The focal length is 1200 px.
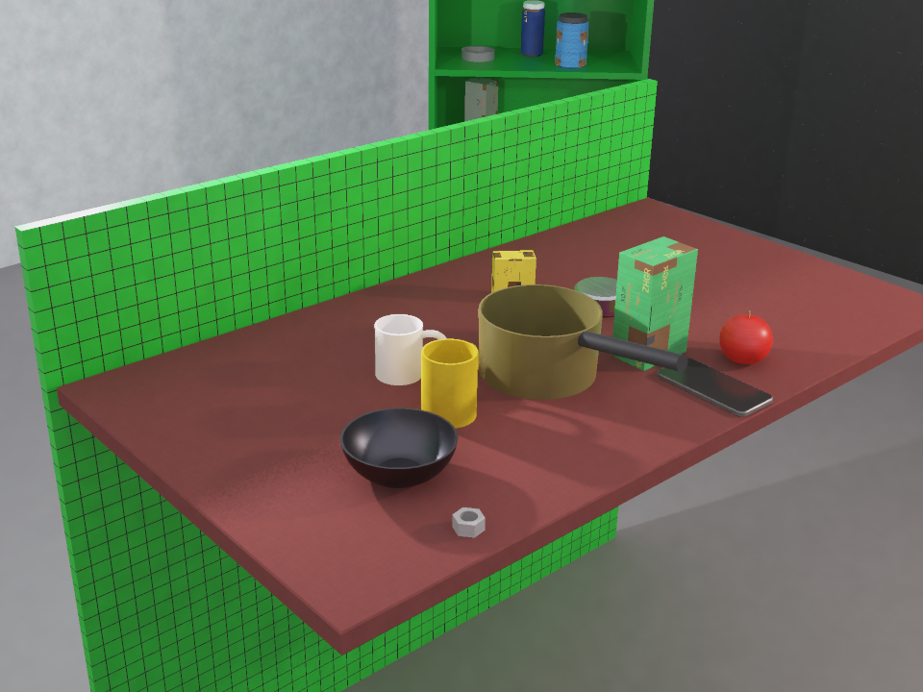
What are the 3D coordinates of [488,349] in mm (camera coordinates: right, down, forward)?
(37, 5, 1617)

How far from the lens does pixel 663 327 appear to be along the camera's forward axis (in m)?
1.680

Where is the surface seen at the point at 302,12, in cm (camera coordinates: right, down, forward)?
(-60.4, -126.9, 454.1)

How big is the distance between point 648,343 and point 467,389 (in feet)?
0.980

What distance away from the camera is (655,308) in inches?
64.94

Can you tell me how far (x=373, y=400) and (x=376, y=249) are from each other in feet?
1.311

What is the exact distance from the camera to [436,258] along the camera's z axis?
6.639ft

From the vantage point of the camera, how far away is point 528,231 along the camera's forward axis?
2154 mm

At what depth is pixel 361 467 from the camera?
1.374 metres

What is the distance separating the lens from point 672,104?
4527 mm

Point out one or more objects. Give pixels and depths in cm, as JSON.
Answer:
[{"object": "box", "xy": [655, 296], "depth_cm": 164.0}, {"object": "nut", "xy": [468, 522], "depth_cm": 132.5}]

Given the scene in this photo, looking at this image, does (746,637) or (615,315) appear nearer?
(615,315)

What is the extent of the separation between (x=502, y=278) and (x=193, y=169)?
9.299 feet

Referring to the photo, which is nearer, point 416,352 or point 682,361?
point 682,361

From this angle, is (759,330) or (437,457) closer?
(437,457)

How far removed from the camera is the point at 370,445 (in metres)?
1.466

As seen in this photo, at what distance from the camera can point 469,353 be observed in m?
1.552

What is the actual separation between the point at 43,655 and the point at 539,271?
1244mm
